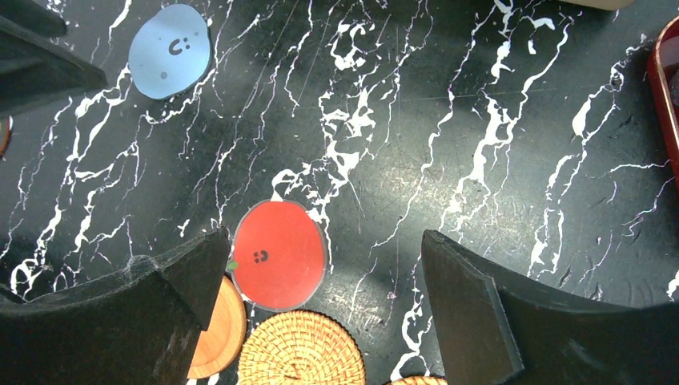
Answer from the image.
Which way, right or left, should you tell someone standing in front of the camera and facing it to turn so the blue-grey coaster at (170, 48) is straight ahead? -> right
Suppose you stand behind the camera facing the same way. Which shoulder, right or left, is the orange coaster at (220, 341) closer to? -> left
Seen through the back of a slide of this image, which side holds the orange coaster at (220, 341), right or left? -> right
